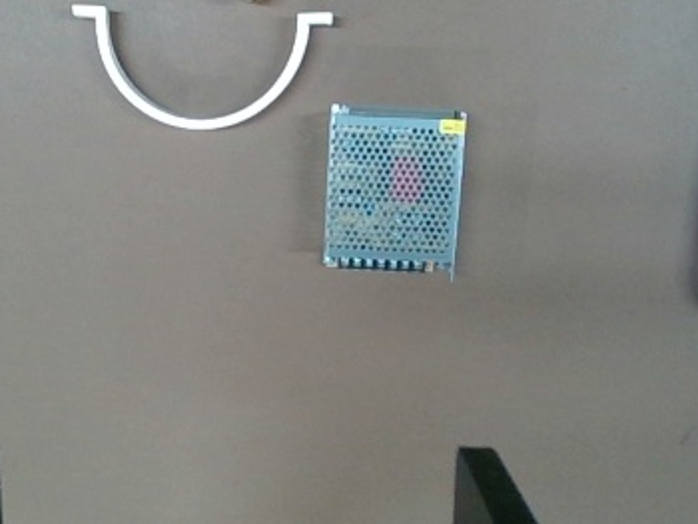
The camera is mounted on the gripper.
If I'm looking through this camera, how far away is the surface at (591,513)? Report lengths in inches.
27.7 in
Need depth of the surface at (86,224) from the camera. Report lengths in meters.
0.618 m
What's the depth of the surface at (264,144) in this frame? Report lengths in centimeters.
60.9 cm
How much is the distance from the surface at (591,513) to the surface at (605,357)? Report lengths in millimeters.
142 mm
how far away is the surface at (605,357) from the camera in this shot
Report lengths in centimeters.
66.9 cm
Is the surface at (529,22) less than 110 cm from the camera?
yes
